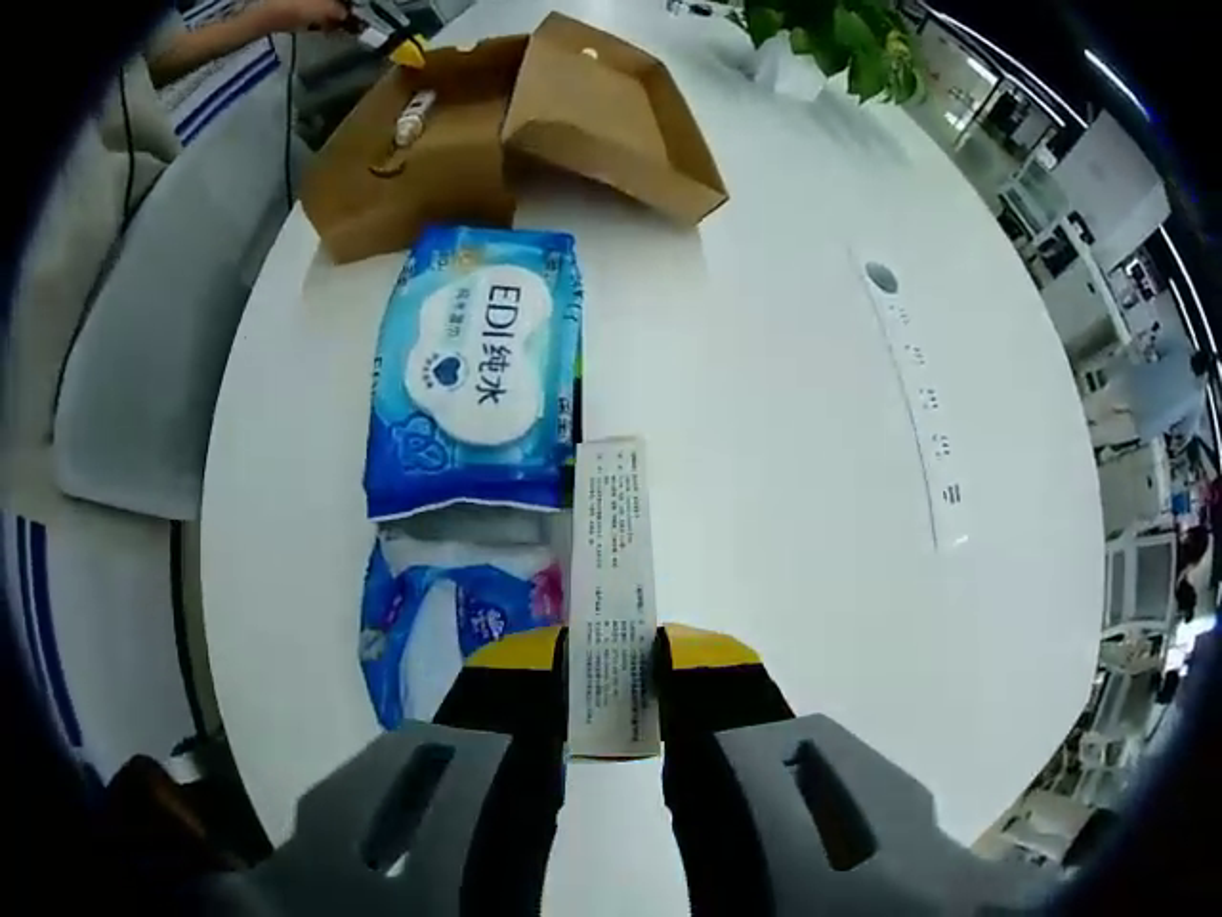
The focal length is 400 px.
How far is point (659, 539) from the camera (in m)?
0.217
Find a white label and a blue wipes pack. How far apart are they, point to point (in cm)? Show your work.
White label: pixel (613, 616), depth ~ 11.5 cm
Blue wipes pack: pixel (482, 323), depth ~ 20.1 cm
Difference in the image plane ~ 13.8 cm
Depth difference = 20.1 - 11.5 = 8.6 cm
Distance = sqrt(difference in the image plane**2 + depth difference**2) = sqrt(13.8**2 + 8.6**2) = 16.3 cm
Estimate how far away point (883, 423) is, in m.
0.252
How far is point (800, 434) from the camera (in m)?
0.242
